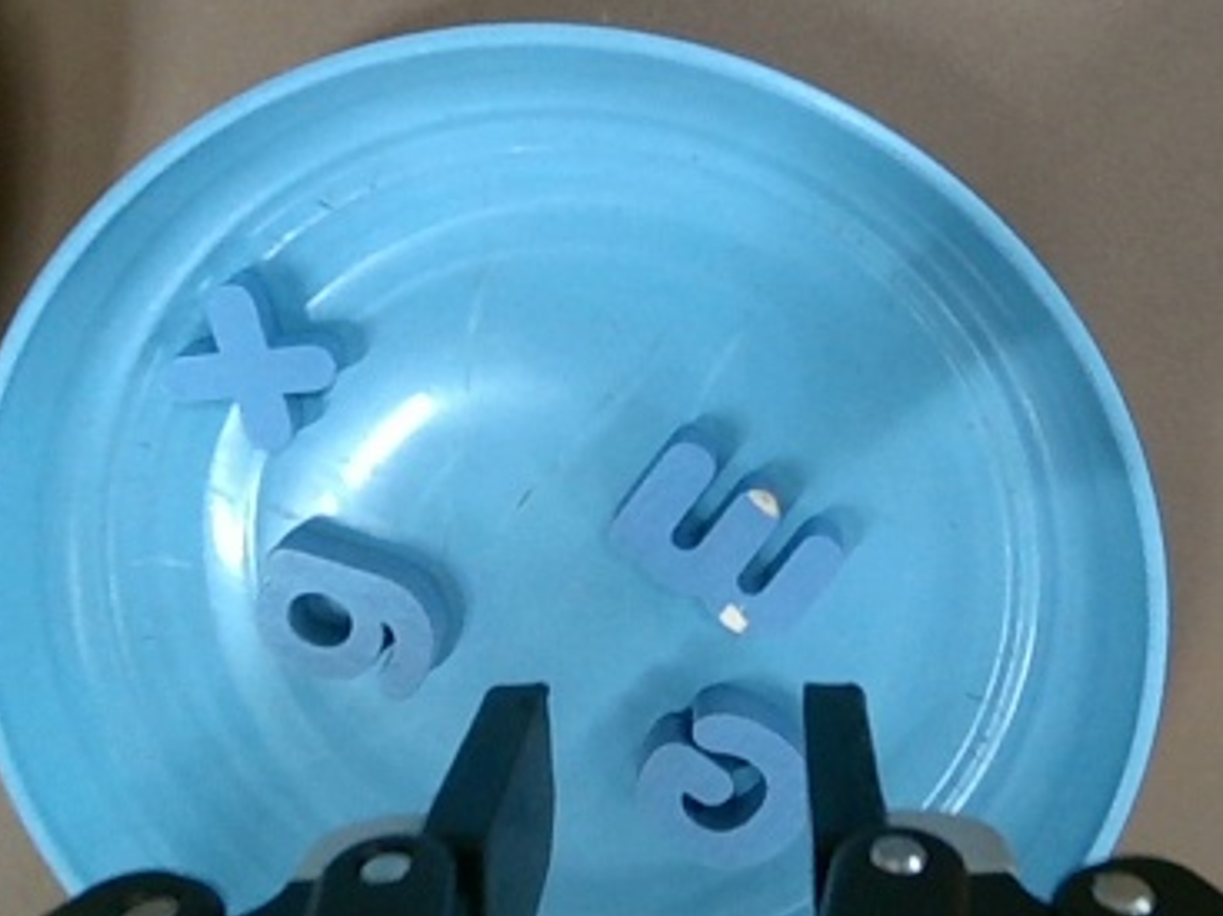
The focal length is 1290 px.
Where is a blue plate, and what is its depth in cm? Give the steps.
Position in the image: (561, 244)
Edges: (28, 300), (1131, 798)
Size in the image = sqrt((1131 - 28)^2 + (798 - 300)^2) = 1210 px
Actual size ≈ 19.4 cm
Distance from the camera = focal length * actual size / size in the image = 1290 * 19.4 / 1210 = 20.7 cm
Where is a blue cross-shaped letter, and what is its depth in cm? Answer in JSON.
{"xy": [251, 371], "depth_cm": 22.2}
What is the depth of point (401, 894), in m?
0.11
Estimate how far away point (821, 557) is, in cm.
22.5
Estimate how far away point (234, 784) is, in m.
0.24
